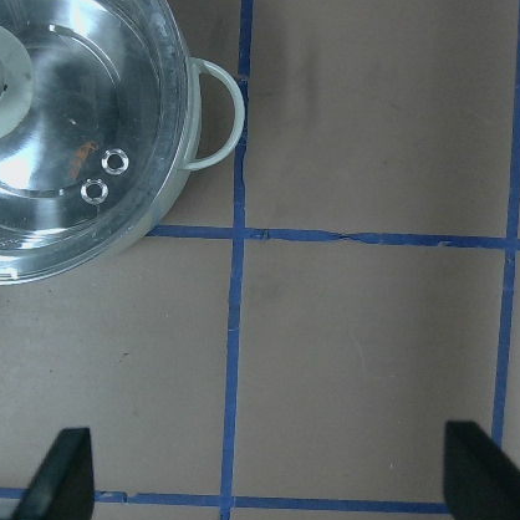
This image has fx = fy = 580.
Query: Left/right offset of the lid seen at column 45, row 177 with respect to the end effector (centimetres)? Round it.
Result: 13 centimetres to the left
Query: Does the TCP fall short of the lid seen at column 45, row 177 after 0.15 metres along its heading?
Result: yes
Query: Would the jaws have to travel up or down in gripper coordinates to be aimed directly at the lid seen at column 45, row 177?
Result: up
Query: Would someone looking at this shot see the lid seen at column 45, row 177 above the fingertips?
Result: yes
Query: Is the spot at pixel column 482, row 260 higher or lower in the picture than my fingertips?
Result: higher
